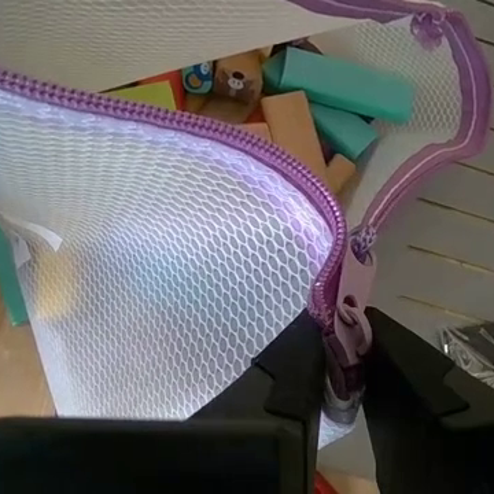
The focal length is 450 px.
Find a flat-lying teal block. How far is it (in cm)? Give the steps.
Pixel: (367, 91)
Endpoints: (333, 106), (345, 61)
Size in the image = sqrt((345 - 333)^2 + (106 - 61)^2) = 47 px
Actual size: about 2.8 cm
Distance = focal length * actual size / size in the image = 450 * 2.8 / 47 = 26.8 cm
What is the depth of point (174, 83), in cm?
26.3
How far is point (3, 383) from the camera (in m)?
0.240
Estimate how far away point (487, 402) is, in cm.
6.2
